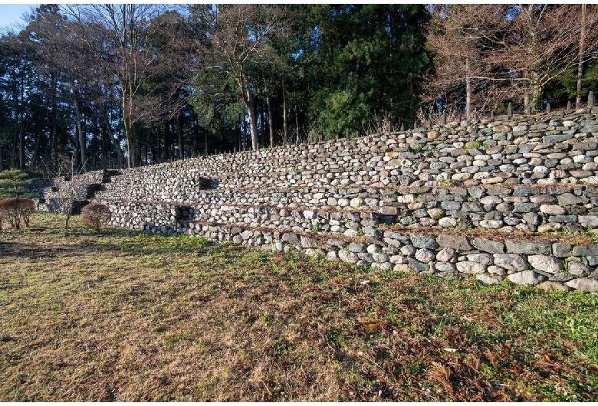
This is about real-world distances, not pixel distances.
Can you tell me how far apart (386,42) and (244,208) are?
11623mm

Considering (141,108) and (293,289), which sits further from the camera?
(141,108)

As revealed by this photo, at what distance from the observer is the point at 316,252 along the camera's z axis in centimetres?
527

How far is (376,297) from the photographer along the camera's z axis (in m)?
3.59

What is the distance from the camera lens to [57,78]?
20.9 m

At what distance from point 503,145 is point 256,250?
18.3 feet

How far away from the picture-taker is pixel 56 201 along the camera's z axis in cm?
1334

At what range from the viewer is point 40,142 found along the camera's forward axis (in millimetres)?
24375

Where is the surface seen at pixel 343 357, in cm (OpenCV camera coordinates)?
(39, 135, 241)

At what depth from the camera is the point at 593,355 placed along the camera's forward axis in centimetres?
231

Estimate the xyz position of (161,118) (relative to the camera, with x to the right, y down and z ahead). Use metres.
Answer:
(-8.96, -5.52, 17.91)

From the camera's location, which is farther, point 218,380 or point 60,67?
point 60,67

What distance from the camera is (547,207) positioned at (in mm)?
4188

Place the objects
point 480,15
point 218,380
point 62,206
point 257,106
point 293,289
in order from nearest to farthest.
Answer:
point 218,380 → point 293,289 → point 480,15 → point 62,206 → point 257,106

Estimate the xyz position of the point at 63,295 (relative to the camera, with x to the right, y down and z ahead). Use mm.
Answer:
(-3190, 1250, 3721)

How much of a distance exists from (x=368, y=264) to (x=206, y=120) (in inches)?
544

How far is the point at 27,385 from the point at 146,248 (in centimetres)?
462

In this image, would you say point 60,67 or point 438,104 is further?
point 60,67

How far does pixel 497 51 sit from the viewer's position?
9.34 meters

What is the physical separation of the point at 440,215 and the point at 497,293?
1.65m

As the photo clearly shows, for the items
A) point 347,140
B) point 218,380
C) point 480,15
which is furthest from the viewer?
point 480,15

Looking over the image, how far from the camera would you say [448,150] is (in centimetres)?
614

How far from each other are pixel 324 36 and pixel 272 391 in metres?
16.0
